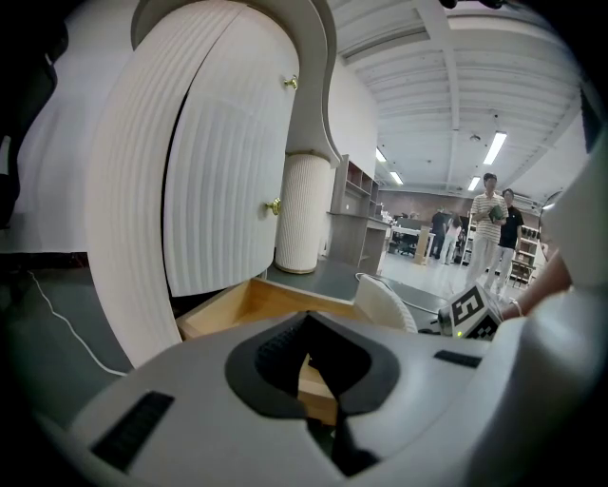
| farther one between the surface at (334,326) and the surface at (375,206) | surface at (375,206) |
| depth to the surface at (286,260) (centimeters) | 84.2 |
| the surface at (313,295) depth from viewpoint (centimeters) | 31.8 |
| the surface at (231,250)-the surface at (188,175) closer to camera | surface at (188,175) |
| range to the surface at (355,137) (centimeters) | 146.3 |
